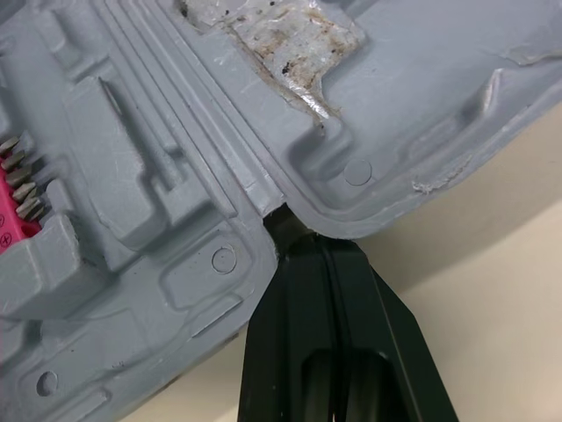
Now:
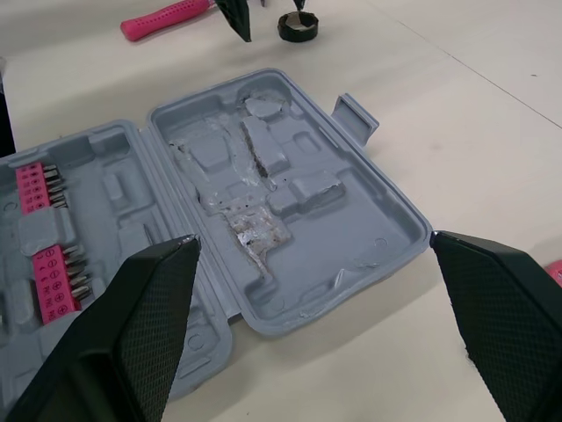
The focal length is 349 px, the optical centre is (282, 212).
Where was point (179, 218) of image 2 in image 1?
[153, 52]
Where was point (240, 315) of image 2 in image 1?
[285, 208]
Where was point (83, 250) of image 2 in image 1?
[32, 143]
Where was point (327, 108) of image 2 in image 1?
out of view
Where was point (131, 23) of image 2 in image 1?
out of view
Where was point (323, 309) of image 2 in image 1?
[467, 166]
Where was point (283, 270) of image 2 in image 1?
[359, 105]
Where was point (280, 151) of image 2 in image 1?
out of view
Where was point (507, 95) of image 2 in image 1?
out of view
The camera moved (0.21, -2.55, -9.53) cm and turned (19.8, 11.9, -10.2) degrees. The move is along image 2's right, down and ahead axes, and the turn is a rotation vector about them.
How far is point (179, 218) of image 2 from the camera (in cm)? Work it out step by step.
Match in image 1: (153, 52)
Lens distortion: small
Without the rotation = (153, 52) rotated by (-19.8, -11.9, 10.2) degrees = (102, 149)
Disparity in x = 102 - 179 = -77 px
Pixels from centre = 102 - 282 = -180 px
Depth = (focal length · move right - pixels from centre · move ahead) / disparity = (349 · 0.21 - (-180) · (-9.53)) / (-77) = (73.29 - 1715.4) / (-77) = -1642.11 / (-77) = 21.3 cm
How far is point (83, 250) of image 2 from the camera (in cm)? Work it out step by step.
Match in image 1: (32, 143)
Lens distortion: small
Without the rotation = (32, 143) rotated by (-19.8, -11.9, 10.2) degrees = (-78, 206)
Disparity in x = -78 - 83 = -161 px
Pixels from centre = -78 - 282 = -360 px
Depth = (focal length · move right - pixels from centre · move ahead) / disparity = (349 · 0.21 - (-360) · (-9.53)) / (-161) = (73.29 - 3430.8) / (-161) = -3357.51 / (-161) = 20.9 cm
